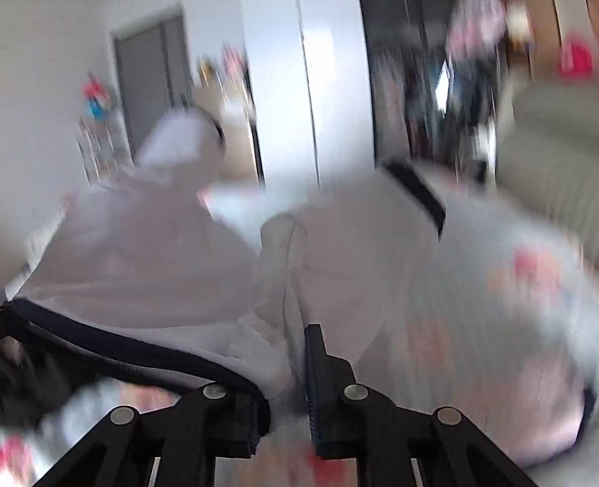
Input: Can you tell me which is farther away, the point at (113, 161) or the point at (461, 282)? Answer in JSON.
Output: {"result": "point at (113, 161)"}
Input: Can you tell me which is farther away, the point at (404, 363) or the point at (389, 49)? Answer in JSON.
Output: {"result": "point at (389, 49)"}
Input: Can you tell me which is farther away, the point at (350, 412) or the point at (141, 33)? Answer in JSON.
Output: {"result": "point at (141, 33)"}
Input: Between the point at (113, 161) and the point at (263, 64), how far is it? Use m. Answer in JSON.
Output: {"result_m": 1.77}
Input: What's the camera depth reading for the point at (263, 64)? Use m. Answer in JSON.
Output: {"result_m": 1.76}
